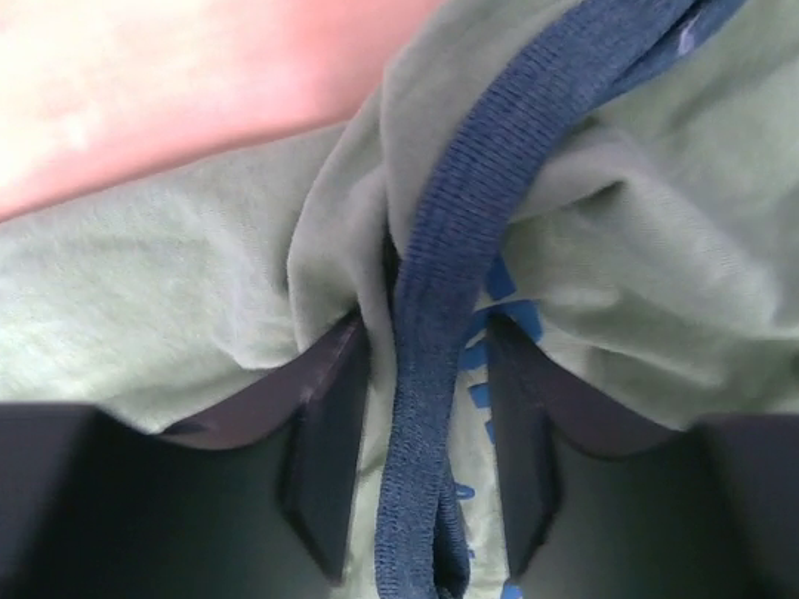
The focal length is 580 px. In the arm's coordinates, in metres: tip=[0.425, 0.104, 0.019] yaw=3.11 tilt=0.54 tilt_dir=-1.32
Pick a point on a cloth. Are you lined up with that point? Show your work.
Cloth: pixel (705, 250)
Where the gripper would land: (424, 326)
Gap right in the image ≈ 0.064 m
Gap up in the image ≈ 0.026 m
Image right, in the arm's axes = (cos(yaw), sin(yaw)) = (cos(3.11), sin(3.11)) = (-1.000, 0.032)
Image up, in the arm's axes = (-sin(yaw), cos(yaw)) = (-0.032, -1.000)
Move = gap right · image right + gap up · image up = 0.064 · (-1.000, 0.032) + 0.026 · (-0.032, -1.000) = (-0.065, -0.024) m
Target = tip + move = (0.425, 0.104) + (-0.065, -0.024) = (0.360, 0.080) m
Length of the move = √((-0.065)² + (-0.024)²) = 0.069 m
Lined up (within 0.02 m)? 0.069 ≥ 0.02, so no
